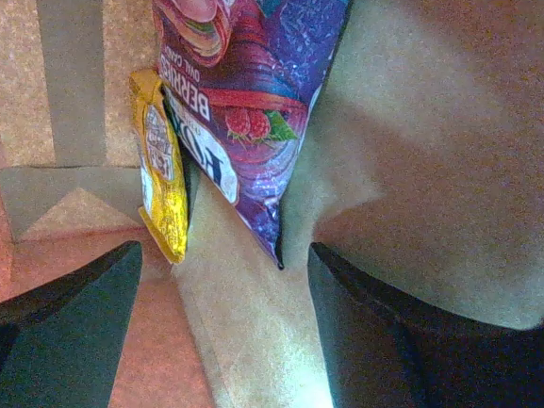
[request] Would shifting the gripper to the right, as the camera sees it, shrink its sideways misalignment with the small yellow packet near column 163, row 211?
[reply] No.
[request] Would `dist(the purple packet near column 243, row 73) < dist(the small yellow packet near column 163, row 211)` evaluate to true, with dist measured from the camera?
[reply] Yes.
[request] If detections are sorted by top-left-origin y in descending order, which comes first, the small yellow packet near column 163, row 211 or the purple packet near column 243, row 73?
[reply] The small yellow packet.
